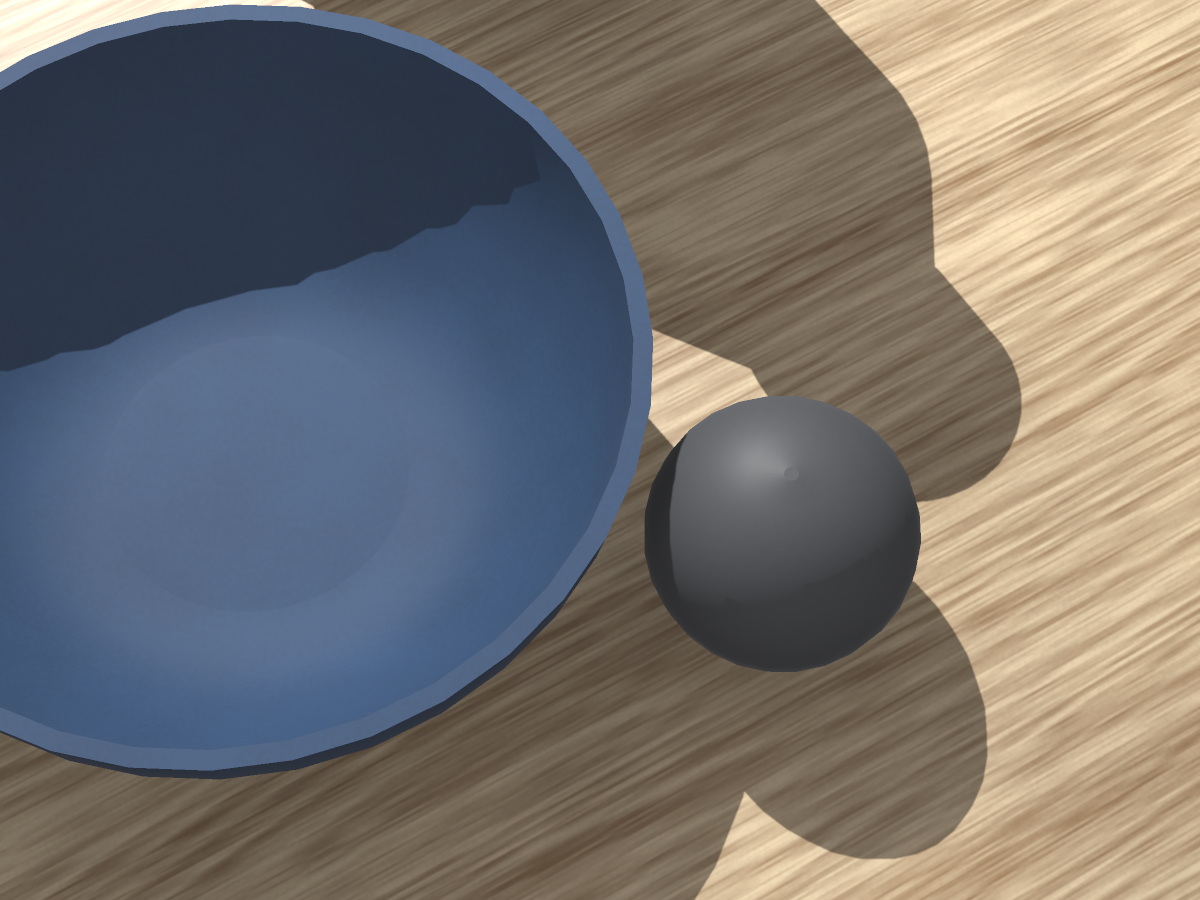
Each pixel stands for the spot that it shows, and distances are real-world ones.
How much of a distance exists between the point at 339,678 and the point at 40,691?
45mm

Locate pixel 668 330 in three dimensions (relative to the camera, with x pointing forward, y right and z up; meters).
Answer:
(0.405, 0.012, 0.021)

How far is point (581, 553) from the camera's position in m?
0.34

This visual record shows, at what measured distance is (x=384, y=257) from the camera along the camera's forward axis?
1.312 feet

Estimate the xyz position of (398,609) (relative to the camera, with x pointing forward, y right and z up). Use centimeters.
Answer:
(37.7, -3.2, -2.6)

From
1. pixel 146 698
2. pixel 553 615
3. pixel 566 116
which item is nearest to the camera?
pixel 553 615

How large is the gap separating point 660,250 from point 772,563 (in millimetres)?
87

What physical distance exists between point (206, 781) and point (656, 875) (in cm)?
7.2

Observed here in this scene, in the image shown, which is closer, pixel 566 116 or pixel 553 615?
pixel 553 615

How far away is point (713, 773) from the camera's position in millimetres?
370

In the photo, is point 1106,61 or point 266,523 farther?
point 1106,61

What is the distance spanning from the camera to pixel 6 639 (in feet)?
1.19

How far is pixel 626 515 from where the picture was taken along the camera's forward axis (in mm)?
389

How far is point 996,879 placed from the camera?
1.189 ft

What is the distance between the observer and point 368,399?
1.294 feet

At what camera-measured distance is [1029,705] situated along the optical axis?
1.230 feet

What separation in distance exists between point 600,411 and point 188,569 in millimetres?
73
